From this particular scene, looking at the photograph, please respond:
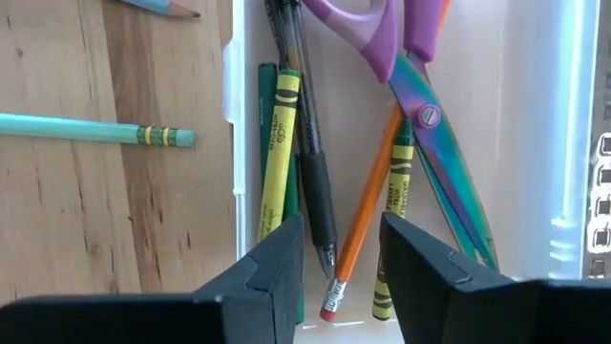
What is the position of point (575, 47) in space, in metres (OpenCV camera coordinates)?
(0.134, -0.063, 0.154)

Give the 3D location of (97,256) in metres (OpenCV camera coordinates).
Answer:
(-0.086, 0.034, 0.126)

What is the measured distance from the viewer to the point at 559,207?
0.159 meters

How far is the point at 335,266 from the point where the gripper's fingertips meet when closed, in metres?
0.037

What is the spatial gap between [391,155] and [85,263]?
13.5 cm

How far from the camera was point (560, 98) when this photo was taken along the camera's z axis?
0.517 feet

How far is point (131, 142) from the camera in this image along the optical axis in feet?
0.411

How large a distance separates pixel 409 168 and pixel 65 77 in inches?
5.65

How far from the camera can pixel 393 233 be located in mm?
87

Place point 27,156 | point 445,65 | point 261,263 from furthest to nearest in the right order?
1. point 445,65
2. point 27,156
3. point 261,263

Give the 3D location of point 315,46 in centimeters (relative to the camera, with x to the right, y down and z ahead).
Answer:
(0.3, -5.5, 13.5)

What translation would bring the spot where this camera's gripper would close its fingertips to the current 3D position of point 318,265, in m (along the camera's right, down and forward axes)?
(-0.006, 0.023, 0.032)

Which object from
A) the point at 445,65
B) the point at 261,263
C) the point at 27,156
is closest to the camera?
the point at 261,263

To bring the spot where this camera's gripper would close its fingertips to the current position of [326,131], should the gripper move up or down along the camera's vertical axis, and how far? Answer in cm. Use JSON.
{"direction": "up", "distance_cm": 3.7}

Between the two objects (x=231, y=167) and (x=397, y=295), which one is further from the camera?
(x=231, y=167)

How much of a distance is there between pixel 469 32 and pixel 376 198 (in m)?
0.093

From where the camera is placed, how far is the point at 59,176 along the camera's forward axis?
0.398 feet

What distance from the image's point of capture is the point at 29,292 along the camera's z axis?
122 mm

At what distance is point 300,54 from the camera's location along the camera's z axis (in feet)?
0.421

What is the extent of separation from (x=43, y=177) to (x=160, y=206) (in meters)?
0.045

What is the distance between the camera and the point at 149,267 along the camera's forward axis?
0.130 m

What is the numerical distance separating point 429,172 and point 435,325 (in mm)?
89

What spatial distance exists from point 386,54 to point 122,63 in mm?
106

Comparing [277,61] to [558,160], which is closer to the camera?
[277,61]

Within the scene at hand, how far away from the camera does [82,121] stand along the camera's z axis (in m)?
0.121

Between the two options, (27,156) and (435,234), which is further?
(435,234)

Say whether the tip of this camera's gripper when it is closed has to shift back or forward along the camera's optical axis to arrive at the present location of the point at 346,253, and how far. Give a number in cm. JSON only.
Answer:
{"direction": "forward", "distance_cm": 2.9}
